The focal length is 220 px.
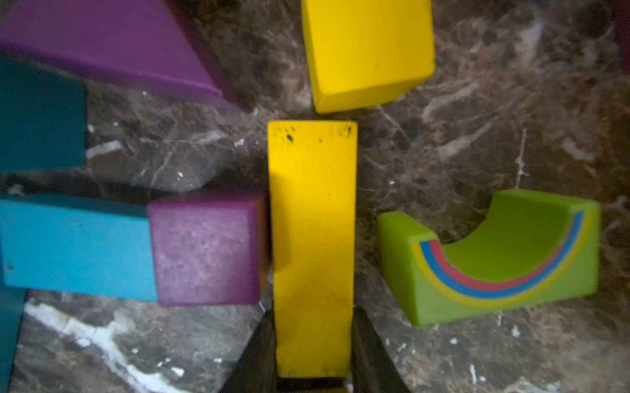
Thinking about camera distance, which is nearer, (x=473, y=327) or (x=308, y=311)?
(x=308, y=311)

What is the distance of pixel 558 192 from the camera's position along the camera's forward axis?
3.66 inches

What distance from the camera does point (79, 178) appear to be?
0.282 feet

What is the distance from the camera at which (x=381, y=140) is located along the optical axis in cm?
8.7

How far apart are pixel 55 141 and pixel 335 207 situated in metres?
0.096

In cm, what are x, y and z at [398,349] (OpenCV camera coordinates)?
(4.0, 6.7, 10.3)

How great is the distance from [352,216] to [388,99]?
3.9cm

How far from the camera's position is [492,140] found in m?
0.089

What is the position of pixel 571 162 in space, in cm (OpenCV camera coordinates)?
(10.7, -1.2, 9.1)

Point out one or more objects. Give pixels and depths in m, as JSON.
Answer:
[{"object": "flat-lying yellow bar", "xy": [312, 221], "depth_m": 0.076}, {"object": "purple triangle", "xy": [102, 44], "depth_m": 0.052}]

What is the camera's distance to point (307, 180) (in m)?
0.074

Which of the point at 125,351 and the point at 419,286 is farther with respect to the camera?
the point at 125,351

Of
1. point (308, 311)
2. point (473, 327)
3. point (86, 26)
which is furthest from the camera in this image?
point (473, 327)

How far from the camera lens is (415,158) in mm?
89

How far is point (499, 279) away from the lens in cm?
6.7

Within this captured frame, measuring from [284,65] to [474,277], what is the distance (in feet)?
0.301

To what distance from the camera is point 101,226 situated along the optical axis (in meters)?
0.074

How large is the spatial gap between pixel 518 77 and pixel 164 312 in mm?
171
